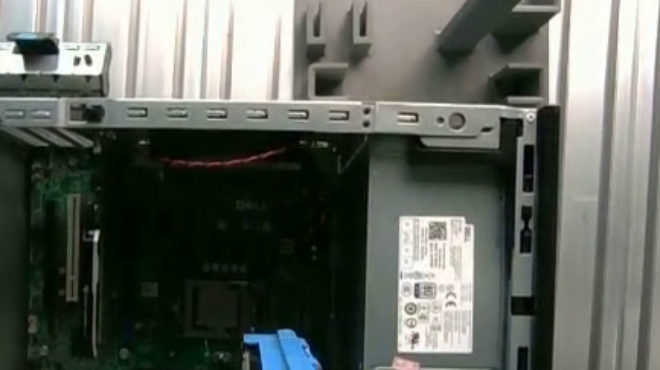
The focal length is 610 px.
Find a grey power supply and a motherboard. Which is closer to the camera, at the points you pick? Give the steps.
Grey power supply: at (439, 265), depth ~ 34.1 cm
Motherboard: at (203, 274), depth ~ 48.2 cm
Depths: 34.1 < 48.2
Closer to the camera: grey power supply
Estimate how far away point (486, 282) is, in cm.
34.0
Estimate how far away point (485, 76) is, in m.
0.489
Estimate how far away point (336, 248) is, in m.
0.481
